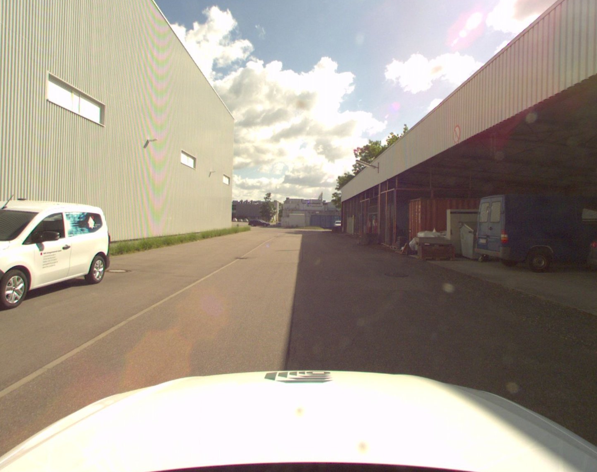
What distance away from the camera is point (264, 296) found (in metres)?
8.13

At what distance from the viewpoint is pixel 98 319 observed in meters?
6.23

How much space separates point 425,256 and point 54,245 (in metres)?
12.3

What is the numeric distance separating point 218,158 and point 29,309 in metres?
38.4

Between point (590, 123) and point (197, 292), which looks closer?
point (197, 292)

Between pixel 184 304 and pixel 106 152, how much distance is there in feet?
47.4

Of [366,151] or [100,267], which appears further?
[366,151]

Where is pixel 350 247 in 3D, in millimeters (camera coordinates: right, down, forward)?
(2893, 624, 22695)

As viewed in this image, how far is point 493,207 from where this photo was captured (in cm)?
1363

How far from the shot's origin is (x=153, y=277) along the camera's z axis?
10662mm

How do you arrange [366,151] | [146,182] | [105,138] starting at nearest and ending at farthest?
[105,138], [146,182], [366,151]

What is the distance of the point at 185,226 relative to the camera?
32.2 metres

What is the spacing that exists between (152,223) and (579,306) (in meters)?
23.1

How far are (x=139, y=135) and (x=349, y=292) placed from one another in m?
18.7

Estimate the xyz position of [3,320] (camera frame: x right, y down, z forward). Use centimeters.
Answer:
(-436, 122, 591)

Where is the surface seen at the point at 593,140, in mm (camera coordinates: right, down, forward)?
(12296, -3955, 16879)

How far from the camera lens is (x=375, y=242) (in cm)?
2536

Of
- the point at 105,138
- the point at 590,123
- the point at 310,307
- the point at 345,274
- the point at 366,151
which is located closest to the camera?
the point at 310,307

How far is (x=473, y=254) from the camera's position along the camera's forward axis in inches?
592

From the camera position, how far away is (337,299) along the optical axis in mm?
7712

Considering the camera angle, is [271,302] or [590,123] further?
[590,123]

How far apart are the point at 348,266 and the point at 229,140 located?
130ft

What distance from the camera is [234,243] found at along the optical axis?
86.5 ft
